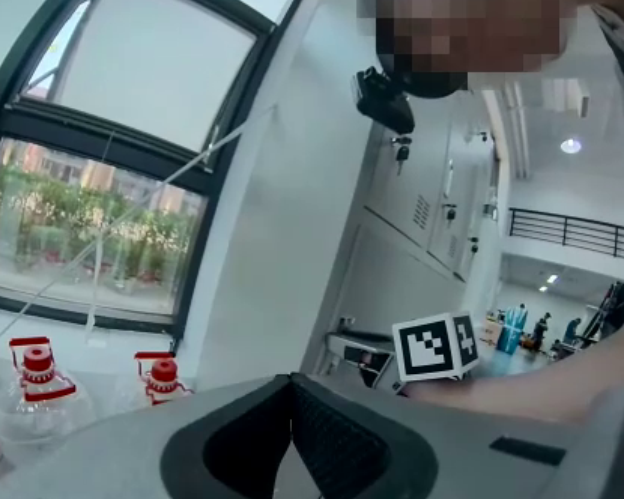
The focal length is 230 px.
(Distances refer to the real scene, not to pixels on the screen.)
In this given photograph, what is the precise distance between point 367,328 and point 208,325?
1.560 ft

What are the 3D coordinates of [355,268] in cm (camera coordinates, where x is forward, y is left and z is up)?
(36.6, -7.1, -3.0)

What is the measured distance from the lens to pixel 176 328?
31.32 inches

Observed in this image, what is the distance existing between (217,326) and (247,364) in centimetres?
19.9

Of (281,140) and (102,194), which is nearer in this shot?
(281,140)

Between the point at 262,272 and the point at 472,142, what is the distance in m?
0.872

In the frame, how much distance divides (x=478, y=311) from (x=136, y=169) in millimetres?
1546

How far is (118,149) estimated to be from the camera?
592 millimetres

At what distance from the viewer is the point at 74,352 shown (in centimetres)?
43.0

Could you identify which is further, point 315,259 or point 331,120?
point 331,120

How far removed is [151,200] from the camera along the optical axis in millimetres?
745

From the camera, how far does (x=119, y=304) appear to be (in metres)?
0.719

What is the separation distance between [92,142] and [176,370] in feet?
2.624

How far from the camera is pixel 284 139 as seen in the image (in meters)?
0.550

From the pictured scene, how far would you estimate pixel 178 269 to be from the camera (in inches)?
33.52

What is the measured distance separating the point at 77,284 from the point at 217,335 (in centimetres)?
66.0

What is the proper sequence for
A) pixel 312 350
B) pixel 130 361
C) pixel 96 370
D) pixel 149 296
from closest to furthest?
1. pixel 312 350
2. pixel 96 370
3. pixel 130 361
4. pixel 149 296

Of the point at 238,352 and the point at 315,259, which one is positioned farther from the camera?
the point at 238,352

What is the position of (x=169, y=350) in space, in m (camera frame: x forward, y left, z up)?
(0.687, 0.518, -0.374)

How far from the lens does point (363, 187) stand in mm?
349

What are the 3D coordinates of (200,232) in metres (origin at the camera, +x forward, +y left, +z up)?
(0.810, 0.426, 0.071)

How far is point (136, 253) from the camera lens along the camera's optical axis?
0.742 meters

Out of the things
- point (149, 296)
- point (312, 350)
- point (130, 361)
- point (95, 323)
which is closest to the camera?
point (312, 350)
